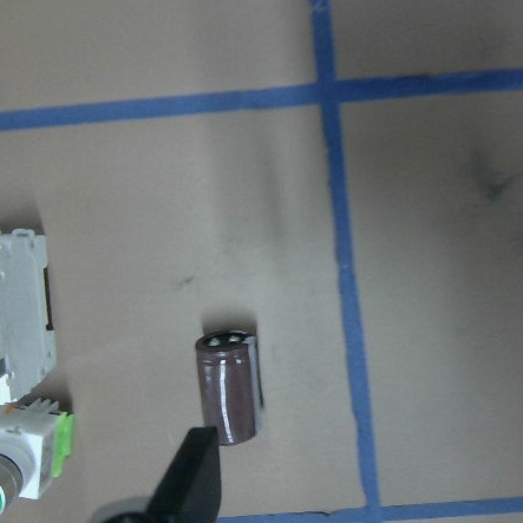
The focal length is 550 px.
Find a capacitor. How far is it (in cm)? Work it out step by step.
Pixel: (226, 354)
Endpoints: (225, 330), (233, 444)
Size in pixels = √((233 − 225)² + (444 − 330)²) = 114 px
True size ≈ 5.6 cm
Distance = focal length × true size ÷ size in pixels = 550 × 5.6 ÷ 114 = 27.0 cm
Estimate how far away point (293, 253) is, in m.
0.28
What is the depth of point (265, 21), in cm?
26.3
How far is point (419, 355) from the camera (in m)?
0.29
